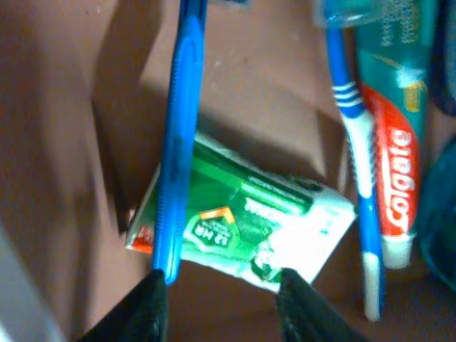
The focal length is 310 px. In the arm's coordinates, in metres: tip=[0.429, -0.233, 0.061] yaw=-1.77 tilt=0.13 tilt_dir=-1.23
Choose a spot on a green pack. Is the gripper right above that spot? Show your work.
Green pack: at (268, 222)
Going straight down, the gripper lands at: (215, 228)
Offset right in the image ≈ 0.022 m
Offset up in the image ≈ 0.001 m
Image right, in the arm's axes = (cos(yaw), sin(yaw)) = (cos(-1.77), sin(-1.77)) = (-0.198, -0.980)
Image up, in the arm's axes = (-sin(yaw), cos(yaw)) = (0.980, -0.198)
Move = offset right * image right + offset up * image up = 0.022 * (-0.198, -0.980) + 0.001 * (0.980, -0.198) = (-0.003, -0.022) m
Target = tip + move = (0.429, -0.233) + (-0.003, -0.022) = (0.426, -0.255) m
Length of the move = sqrt((-0.003)^2 + (-0.022)^2) = 0.022 m
Lined up (within 0.02 m)? 0.022 >= 0.02, so no
